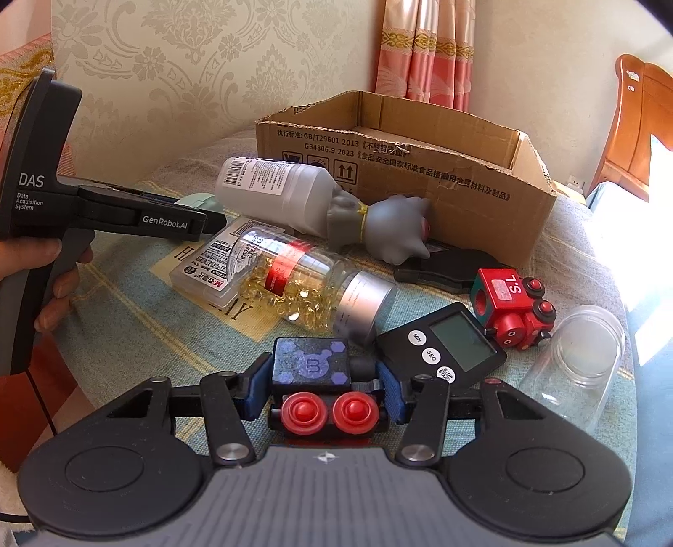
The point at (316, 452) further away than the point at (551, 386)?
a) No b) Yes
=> a)
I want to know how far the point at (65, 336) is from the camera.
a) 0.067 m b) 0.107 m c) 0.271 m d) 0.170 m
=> d)
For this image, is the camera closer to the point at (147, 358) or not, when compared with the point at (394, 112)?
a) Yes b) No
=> a)
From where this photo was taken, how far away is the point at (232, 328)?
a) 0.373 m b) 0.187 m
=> b)
